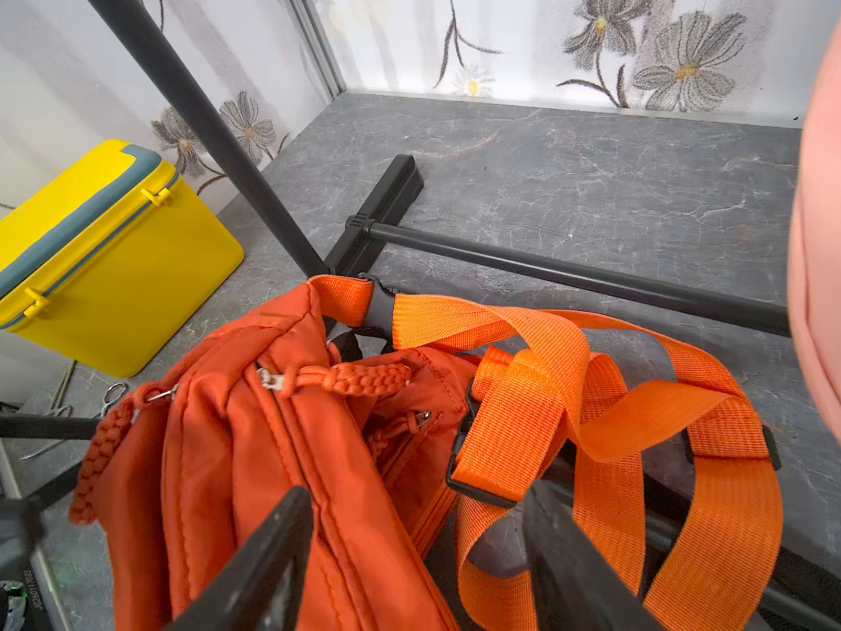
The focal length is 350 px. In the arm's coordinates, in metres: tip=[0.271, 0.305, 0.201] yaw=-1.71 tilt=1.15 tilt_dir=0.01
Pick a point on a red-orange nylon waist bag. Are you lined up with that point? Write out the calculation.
Red-orange nylon waist bag: at (264, 417)
Going straight down, the gripper lands at: (495, 565)
Error right in the image ≈ -0.087 m
Error up in the image ≈ 0.047 m
Image right, in the arm's axes = (cos(yaw), sin(yaw)) = (cos(-1.71), sin(-1.71)) = (-0.139, -0.990)
Image up, in the arm's axes = (-sin(yaw), cos(yaw)) = (0.990, -0.139)
Move = error right × image right + error up × image up = -0.087 × (-0.139, -0.990) + 0.047 × (0.990, -0.139) = (0.059, 0.080) m
Target = tip + move = (0.271, 0.305) + (0.059, 0.080) = (0.330, 0.385) m
Distance to move = √(0.059² + 0.080²) = 0.099 m
Lined up (within 0.02 m)? 0.099 ≥ 0.02, so no
